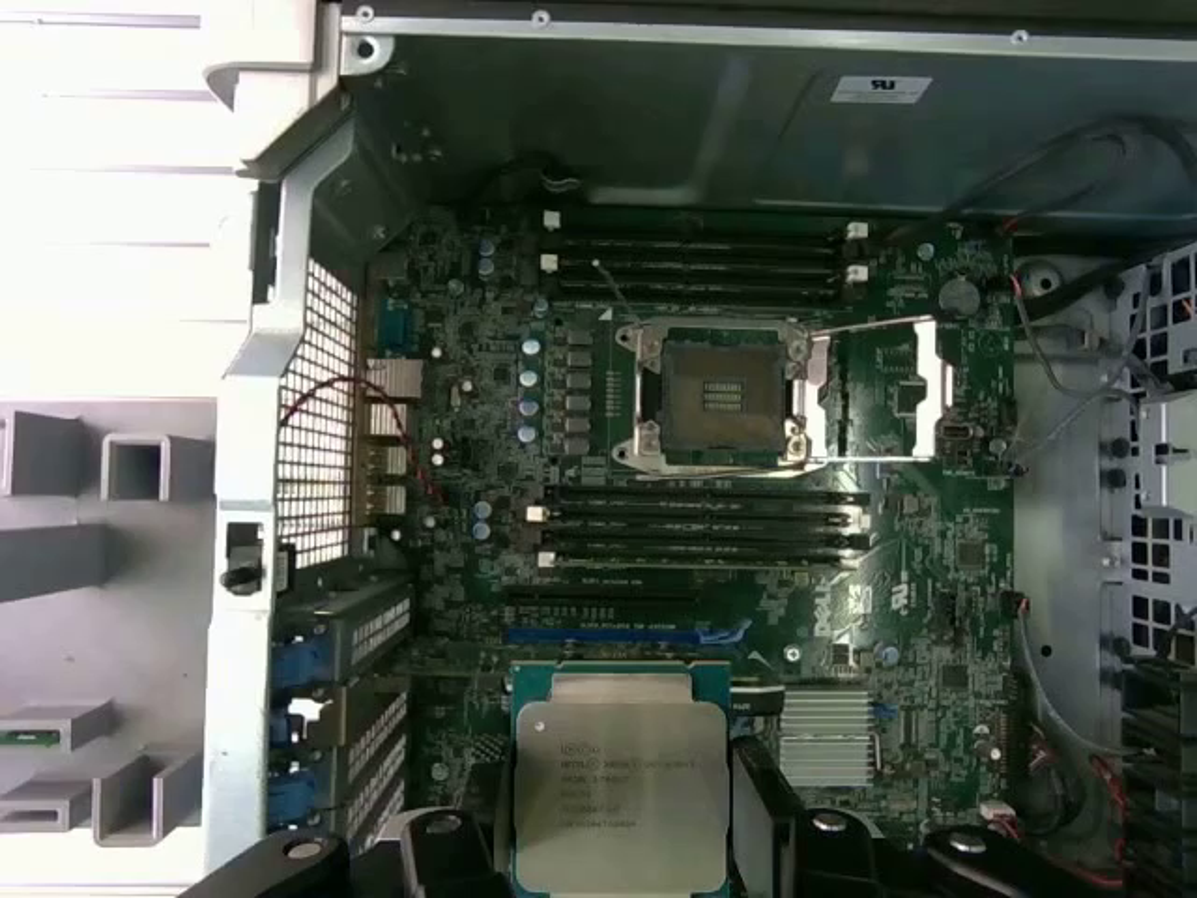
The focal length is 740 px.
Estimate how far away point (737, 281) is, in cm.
35.4
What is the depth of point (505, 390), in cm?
35.1
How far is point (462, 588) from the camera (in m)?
0.348
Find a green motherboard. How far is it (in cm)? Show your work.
Pixel: (713, 434)
Edges: (376, 522), (1010, 528)
Size in the image = √((1010 - 376)² + (528 - 522)²) = 634 px
True size ≈ 30.1 cm
Distance from the camera = focal length · true size / size in the image = 740 · 30.1 / 634 = 35.1 cm
